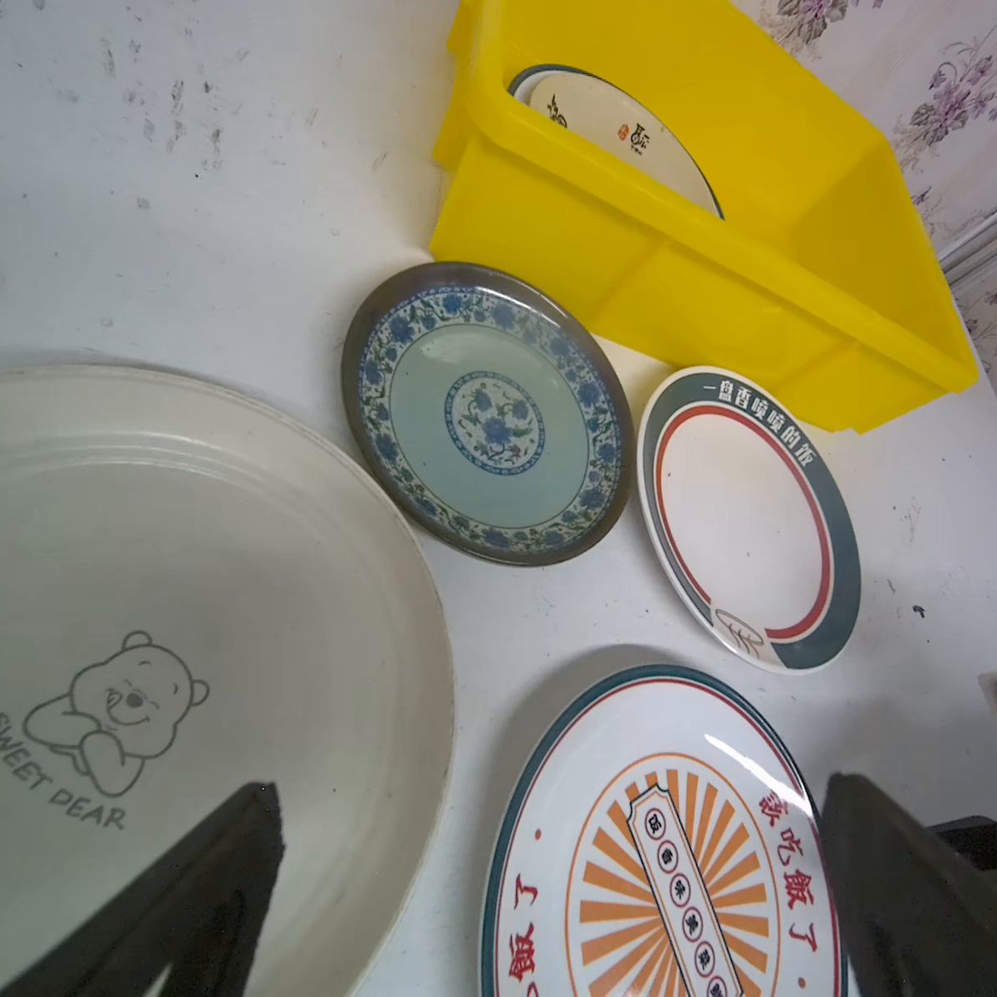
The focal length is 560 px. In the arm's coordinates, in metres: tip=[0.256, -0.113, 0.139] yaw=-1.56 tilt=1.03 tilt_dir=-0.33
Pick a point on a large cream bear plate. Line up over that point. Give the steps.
Large cream bear plate: pixel (55, 605)
Going straight down, the gripper lands at: (380, 810)
Gap right in the picture ≈ -0.104 m
Gap up in the picture ≈ 0.053 m
Picture right, in the arm's axes = (cos(yaw), sin(yaw)) = (cos(-1.56), sin(-1.56)) = (0.011, -1.000)
Picture up, in the arm's axes = (-sin(yaw), cos(yaw)) = (1.000, 0.011)
Move = gap right × picture right + gap up × picture up = -0.104 × (0.011, -1.000) + 0.053 × (1.000, 0.011) = (0.052, 0.105) m
Target = tip + move = (0.256, -0.113) + (0.052, 0.105) = (0.308, -0.008) m
Length of the move = √(0.052² + 0.105²) = 0.117 m
Lined up before moving (within 0.02 m)? 0.117 ≥ 0.02, so no
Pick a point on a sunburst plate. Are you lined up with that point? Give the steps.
Sunburst plate: pixel (667, 862)
Going straight down, the gripper lands at: (380, 810)
Gap right in the picture ≈ 0.126 m
Gap up in the picture ≈ -0.021 m
Picture right, in the arm's axes = (cos(yaw), sin(yaw)) = (cos(-1.56), sin(-1.56)) = (0.011, -1.000)
Picture up, in the arm's axes = (-sin(yaw), cos(yaw)) = (1.000, 0.011)
Move = gap right × picture right + gap up × picture up = 0.126 × (0.011, -1.000) + (-0.021) × (1.000, 0.011) = (-0.020, -0.126) m
Target = tip + move = (0.256, -0.113) + (-0.020, -0.126) = (0.236, -0.239) m
Length of the move = √((-0.020)² + (-0.126)²) = 0.128 m
Lined up (within 0.02 m)? 0.128 ≥ 0.02, so no
